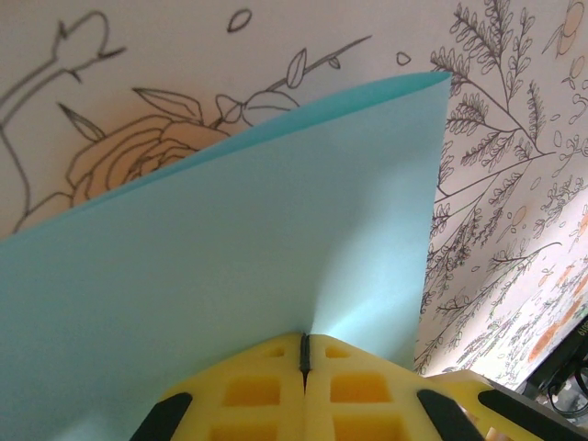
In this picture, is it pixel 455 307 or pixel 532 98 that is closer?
pixel 532 98

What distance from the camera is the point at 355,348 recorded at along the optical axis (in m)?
0.080

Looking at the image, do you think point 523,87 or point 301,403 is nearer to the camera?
point 301,403

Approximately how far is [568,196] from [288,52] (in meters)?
0.168

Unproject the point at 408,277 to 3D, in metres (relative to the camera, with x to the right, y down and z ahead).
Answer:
(0.034, 0.017, 0.109)

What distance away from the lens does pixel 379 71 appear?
0.069 m

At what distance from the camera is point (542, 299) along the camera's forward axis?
0.224 m

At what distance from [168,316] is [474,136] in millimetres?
90

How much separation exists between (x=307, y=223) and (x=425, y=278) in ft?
0.210

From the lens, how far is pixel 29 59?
0.131 ft

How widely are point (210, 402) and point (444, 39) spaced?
0.085 metres

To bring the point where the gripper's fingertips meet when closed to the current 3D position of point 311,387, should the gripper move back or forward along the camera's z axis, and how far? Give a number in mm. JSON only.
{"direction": "back", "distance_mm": 29}

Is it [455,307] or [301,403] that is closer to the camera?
[301,403]

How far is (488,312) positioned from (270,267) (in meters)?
0.145

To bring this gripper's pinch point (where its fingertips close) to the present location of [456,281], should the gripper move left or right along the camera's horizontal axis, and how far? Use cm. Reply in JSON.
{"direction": "right", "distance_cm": 5.8}

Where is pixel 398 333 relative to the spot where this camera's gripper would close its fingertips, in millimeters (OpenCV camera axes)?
(33, 5, 29)

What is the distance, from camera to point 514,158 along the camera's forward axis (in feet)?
0.388

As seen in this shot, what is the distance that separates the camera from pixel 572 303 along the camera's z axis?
28.8 centimetres

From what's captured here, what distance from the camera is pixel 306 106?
2.48 inches

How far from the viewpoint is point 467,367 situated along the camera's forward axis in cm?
19.5

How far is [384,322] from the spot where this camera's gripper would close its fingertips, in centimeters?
3.3

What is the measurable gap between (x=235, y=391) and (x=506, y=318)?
18.2 cm

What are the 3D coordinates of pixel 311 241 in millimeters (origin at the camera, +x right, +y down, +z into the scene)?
(3, 4, 77)

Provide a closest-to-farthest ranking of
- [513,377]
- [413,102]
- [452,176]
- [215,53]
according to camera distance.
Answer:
[215,53] < [413,102] < [452,176] < [513,377]

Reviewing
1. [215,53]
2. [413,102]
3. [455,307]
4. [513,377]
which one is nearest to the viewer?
[215,53]

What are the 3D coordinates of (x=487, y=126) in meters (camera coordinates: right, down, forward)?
(0.053, -0.027, 0.100)

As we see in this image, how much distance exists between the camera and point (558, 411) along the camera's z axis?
1.224ft
